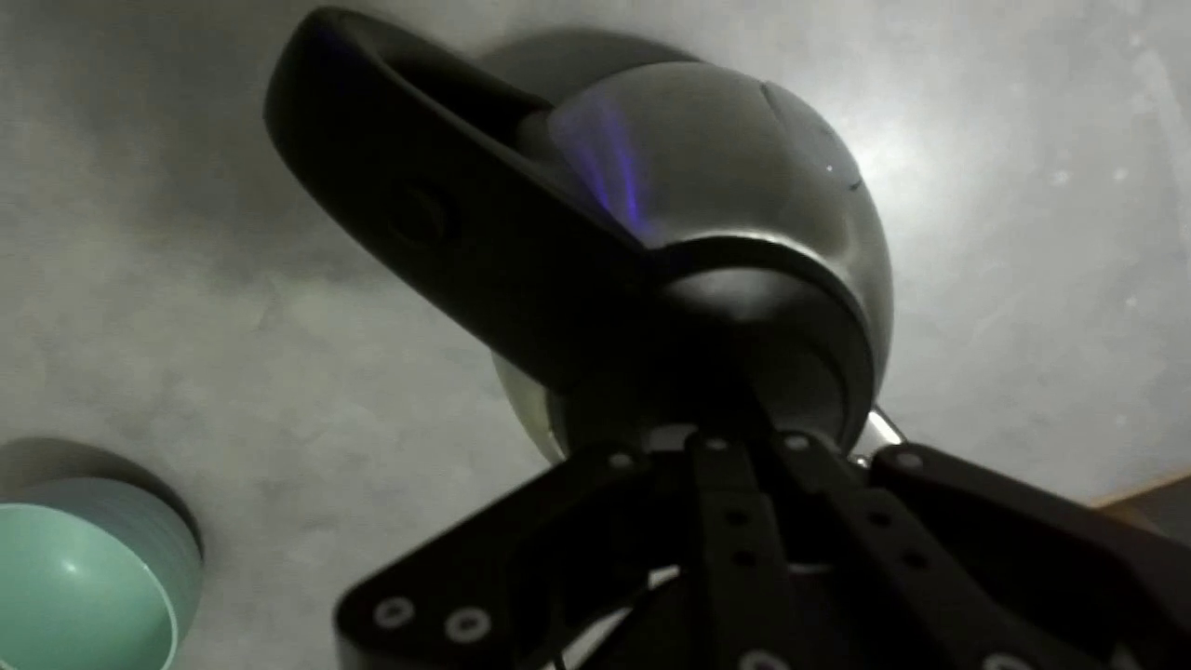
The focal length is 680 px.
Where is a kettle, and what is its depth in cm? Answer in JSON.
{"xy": [635, 226], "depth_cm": 15.3}
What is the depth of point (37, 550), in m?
0.454
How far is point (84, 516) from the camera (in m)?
0.399
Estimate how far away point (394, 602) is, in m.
0.087
